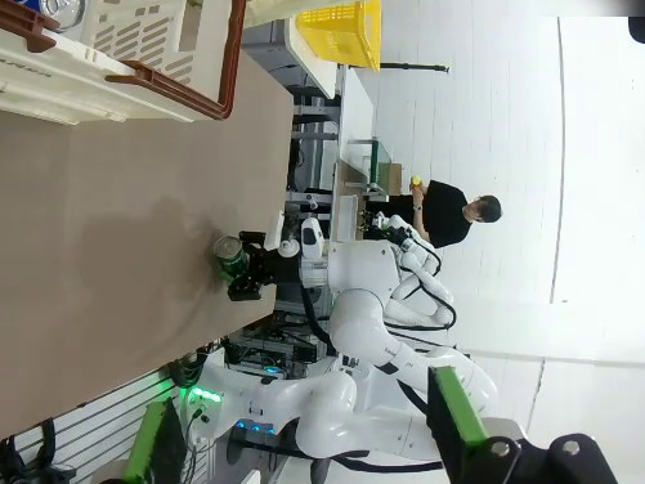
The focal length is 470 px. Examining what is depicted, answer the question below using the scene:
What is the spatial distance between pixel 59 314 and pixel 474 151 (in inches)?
176.87

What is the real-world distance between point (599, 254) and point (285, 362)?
3.379 metres

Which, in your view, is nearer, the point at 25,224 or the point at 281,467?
the point at 25,224

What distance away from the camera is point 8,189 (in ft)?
1.290

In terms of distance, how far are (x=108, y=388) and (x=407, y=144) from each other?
4.342 metres

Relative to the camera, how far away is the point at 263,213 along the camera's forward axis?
1.108m

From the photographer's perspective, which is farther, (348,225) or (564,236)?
(564,236)

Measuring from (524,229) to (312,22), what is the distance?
3.810m

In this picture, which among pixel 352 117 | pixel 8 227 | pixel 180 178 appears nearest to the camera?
pixel 8 227

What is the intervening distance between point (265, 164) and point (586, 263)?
14.018 feet

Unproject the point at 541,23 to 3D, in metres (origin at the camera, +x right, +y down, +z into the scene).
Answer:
(2.339, -2.296, 4.204)

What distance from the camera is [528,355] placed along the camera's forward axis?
4414 millimetres

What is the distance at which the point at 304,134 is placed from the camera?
3750 millimetres

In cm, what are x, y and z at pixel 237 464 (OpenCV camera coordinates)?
(-65.8, 177.1, 339.6)

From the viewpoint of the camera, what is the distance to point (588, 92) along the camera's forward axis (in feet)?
13.617

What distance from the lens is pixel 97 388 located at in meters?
0.555

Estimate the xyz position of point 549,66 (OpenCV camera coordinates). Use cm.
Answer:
(236.6, -181.4, 423.0)

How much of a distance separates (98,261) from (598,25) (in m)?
5.359

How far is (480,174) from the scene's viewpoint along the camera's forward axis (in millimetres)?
4463

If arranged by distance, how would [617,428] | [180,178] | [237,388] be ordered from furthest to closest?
[617,428], [237,388], [180,178]

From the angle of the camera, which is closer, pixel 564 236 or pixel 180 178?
pixel 180 178

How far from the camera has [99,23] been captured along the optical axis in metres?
0.451

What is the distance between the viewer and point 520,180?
438.3cm
